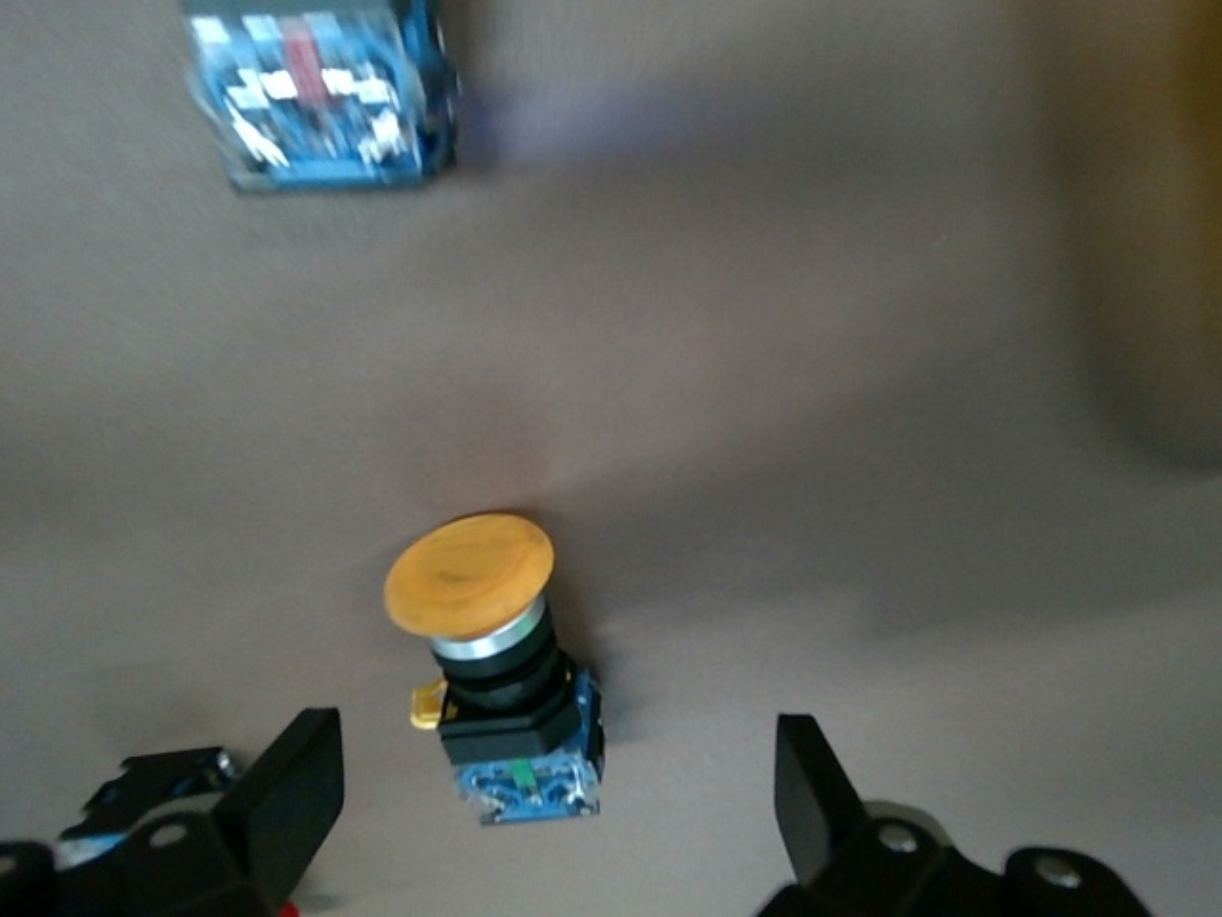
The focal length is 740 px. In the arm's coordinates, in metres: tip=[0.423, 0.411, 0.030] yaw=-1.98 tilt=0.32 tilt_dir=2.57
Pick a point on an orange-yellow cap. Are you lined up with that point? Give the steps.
Orange-yellow cap: at (472, 574)
Going straight down, the gripper lands at: (577, 655)
Offset right in the image ≈ -0.022 m
Offset up in the image ≈ 0.032 m
Image right, in the arm's axes = (cos(yaw), sin(yaw)) = (cos(-1.98), sin(-1.98)) = (-0.398, -0.917)
Image up, in the arm's axes = (-sin(yaw), cos(yaw)) = (0.917, -0.398)
Move = offset right × image right + offset up × image up = -0.022 × (-0.398, -0.917) + 0.032 × (0.917, -0.398) = (0.038, 0.007) m
Target = tip + move = (0.423, 0.411) + (0.038, 0.007) = (0.461, 0.418) m
Distance to move = √(0.038² + 0.007²) = 0.039 m
Lined up (within 0.02 m)? 0.039 ≥ 0.02, so no
